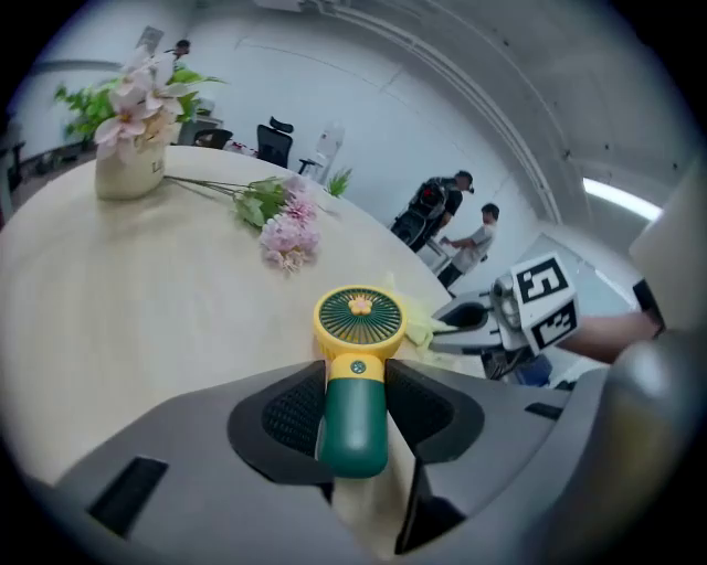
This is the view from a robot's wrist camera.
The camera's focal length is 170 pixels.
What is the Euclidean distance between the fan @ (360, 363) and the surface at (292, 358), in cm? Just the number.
6.2

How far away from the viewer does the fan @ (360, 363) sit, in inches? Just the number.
3.9

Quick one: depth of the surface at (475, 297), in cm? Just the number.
21.0

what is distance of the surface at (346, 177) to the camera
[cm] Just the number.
41.5

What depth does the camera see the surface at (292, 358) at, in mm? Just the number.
126

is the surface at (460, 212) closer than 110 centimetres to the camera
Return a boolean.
false

